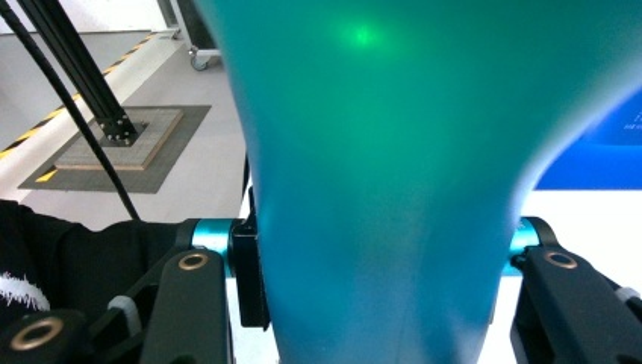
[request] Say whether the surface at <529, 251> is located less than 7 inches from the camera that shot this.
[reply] Yes.
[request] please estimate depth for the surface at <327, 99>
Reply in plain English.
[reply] As far as I can tell, the surface at <327, 99> is 1.8 inches from the camera.
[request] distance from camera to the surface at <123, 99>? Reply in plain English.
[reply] The distance between the camera and the surface at <123, 99> comes out to 86.0 inches.
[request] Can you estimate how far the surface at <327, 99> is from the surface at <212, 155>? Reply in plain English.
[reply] In the real scene, the surface at <212, 155> and the surface at <327, 99> are separated by 65.3 inches, point to point.
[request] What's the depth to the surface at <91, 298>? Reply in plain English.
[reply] From where the picture was taken, the surface at <91, 298> is about 10.4 inches away.
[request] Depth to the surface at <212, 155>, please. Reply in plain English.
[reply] From the lens, the surface at <212, 155> is about 63.5 inches away.
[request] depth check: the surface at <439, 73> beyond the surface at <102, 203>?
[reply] No.
